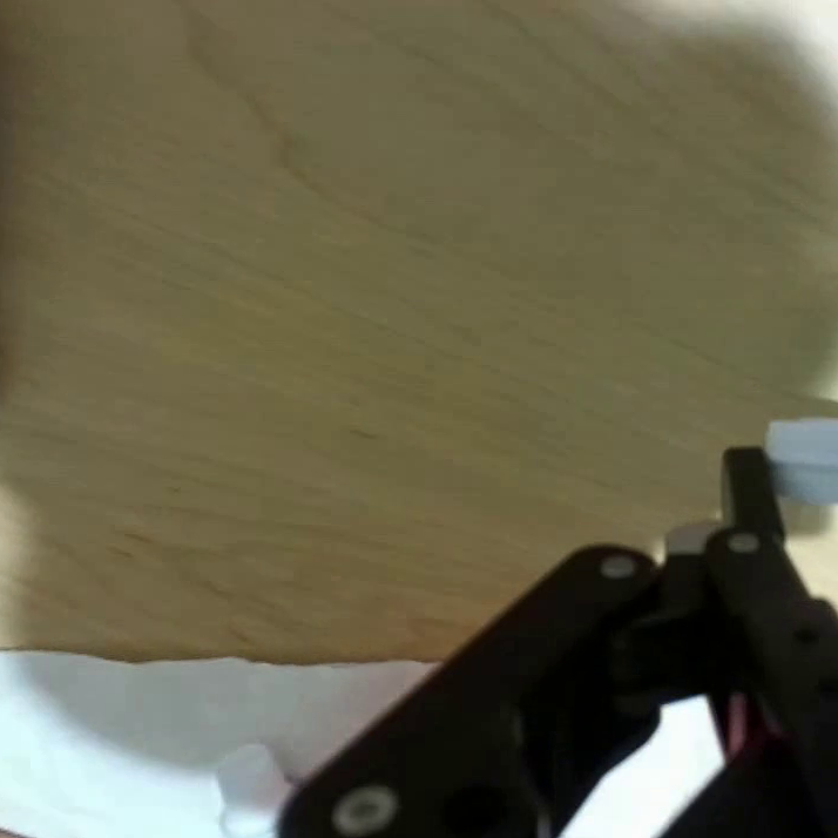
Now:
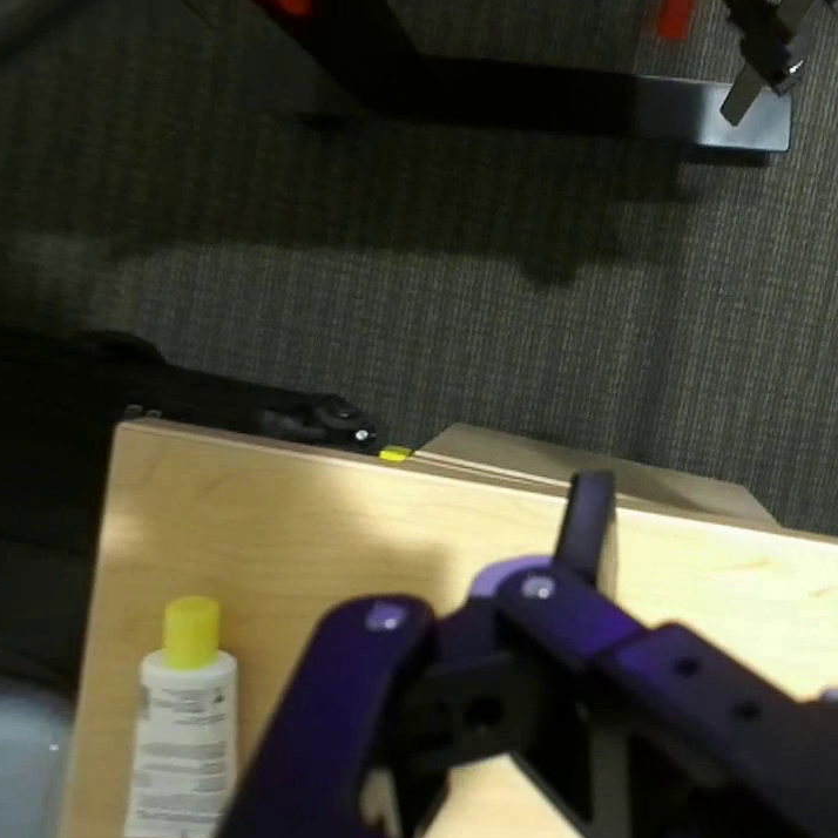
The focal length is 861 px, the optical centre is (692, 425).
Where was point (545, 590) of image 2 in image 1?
on the gripper
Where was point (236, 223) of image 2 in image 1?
out of view
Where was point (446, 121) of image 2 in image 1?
out of view
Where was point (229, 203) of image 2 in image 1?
out of view
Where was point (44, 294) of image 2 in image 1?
out of view
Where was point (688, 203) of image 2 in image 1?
out of view
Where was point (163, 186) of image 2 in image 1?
out of view
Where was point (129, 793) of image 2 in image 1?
out of view
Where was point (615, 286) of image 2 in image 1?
out of view
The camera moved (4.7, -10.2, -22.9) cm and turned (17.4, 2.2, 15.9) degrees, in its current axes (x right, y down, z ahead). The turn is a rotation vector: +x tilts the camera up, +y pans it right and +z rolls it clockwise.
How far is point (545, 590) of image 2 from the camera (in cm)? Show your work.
Same point in image 1: it moves with the camera, so can't triangulate
Estimated depth ≈ 11.4 cm
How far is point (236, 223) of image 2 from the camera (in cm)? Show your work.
Same point in image 1: out of view, so can't triangulate
Estimated depth ≈ 112.4 cm
